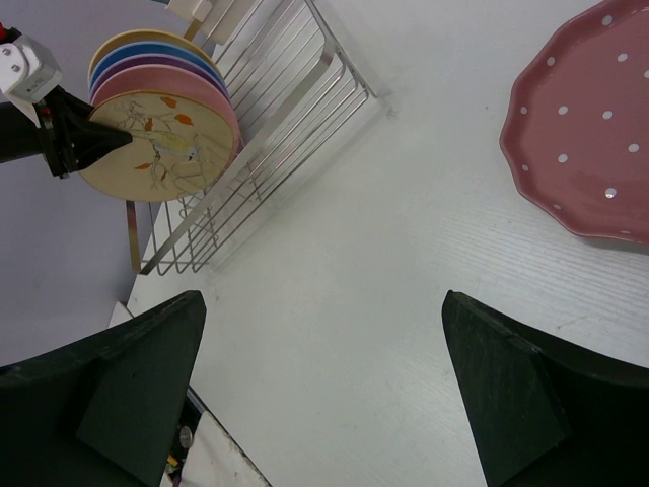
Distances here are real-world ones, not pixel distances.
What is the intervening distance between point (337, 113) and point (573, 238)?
0.304m

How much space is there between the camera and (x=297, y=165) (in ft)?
1.709

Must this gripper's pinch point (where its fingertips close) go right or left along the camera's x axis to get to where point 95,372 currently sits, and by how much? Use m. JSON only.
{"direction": "left", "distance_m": 0.045}

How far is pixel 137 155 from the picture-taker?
522mm

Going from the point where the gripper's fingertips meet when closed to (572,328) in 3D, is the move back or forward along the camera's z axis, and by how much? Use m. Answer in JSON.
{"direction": "forward", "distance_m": 0.137}

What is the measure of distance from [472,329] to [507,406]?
2.6cm

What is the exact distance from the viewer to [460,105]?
0.385 meters

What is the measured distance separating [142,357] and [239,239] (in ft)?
1.597

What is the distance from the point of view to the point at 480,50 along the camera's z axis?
383mm

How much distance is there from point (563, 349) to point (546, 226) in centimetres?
25.9

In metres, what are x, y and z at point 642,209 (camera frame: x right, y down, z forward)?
(0.217, -0.022, 0.266)

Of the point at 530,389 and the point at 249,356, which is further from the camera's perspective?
the point at 249,356

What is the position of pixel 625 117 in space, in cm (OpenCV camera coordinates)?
(21.9, -9.0, 28.4)

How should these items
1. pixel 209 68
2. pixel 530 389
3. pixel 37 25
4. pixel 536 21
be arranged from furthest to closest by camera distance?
pixel 37 25 → pixel 209 68 → pixel 536 21 → pixel 530 389

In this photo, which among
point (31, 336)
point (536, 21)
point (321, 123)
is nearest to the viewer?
point (536, 21)

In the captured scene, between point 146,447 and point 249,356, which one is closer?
point 146,447

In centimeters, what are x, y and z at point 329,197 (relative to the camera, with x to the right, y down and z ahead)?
(1.0, -5.3, 47.8)

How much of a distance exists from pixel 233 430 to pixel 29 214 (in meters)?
0.511

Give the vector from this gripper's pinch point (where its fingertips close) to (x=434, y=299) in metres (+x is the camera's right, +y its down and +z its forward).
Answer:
(0.103, 0.032, 0.213)

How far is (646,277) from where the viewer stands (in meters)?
0.264

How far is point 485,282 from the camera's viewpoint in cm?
33.4

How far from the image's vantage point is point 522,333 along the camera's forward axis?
9.7cm

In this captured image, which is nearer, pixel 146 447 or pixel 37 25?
pixel 146 447

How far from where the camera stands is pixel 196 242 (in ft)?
2.160

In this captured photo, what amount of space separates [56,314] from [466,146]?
778 mm

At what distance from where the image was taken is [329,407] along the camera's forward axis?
415mm

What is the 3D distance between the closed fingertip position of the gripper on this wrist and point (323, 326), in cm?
30.2
